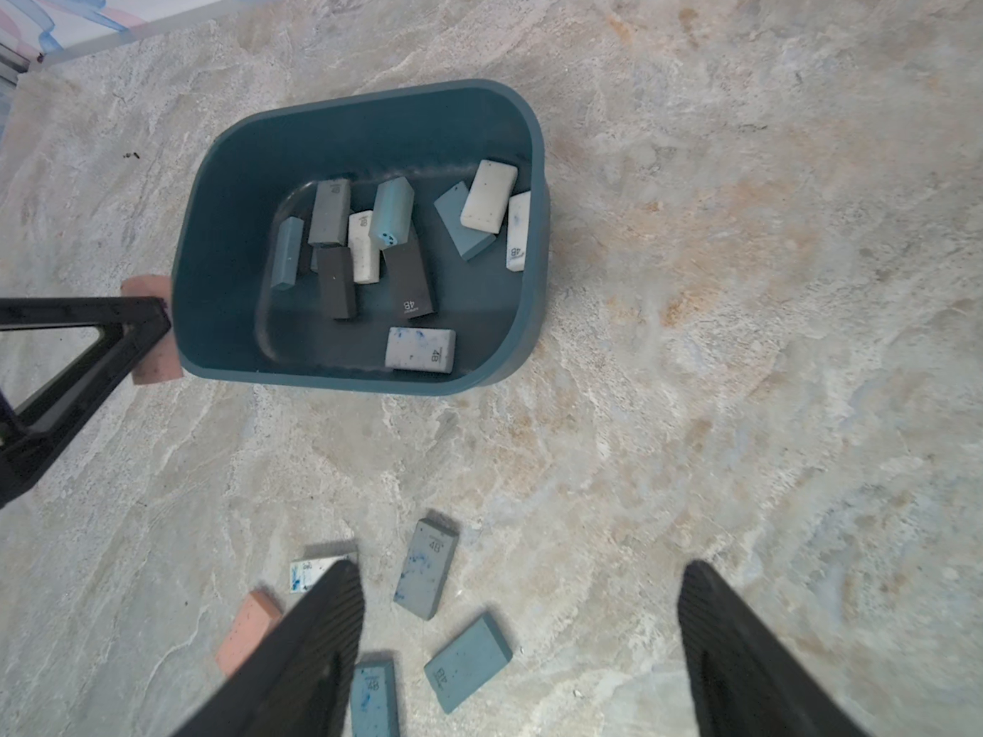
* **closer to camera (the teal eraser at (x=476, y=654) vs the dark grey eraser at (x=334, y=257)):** the teal eraser
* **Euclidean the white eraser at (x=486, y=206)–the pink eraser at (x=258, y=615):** 27.6 centimetres
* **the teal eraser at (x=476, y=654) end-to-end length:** 4.7 centimetres
